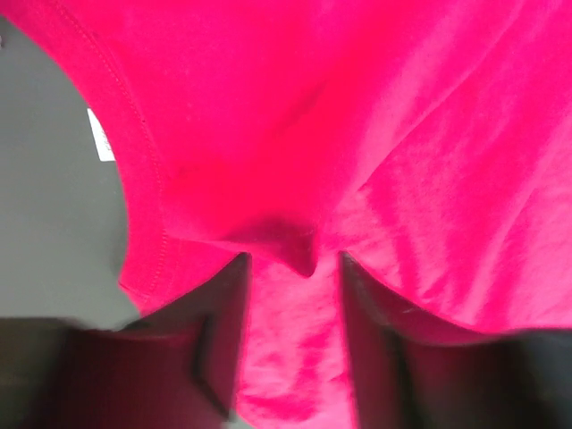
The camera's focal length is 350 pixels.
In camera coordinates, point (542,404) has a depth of 3.3 cm.
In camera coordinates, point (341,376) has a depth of 23.6 cm.
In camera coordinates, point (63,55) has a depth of 14.7 cm.
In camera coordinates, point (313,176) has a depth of 14.2 cm.
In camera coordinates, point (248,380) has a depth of 22.6 cm.
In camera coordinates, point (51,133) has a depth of 15.9 cm.
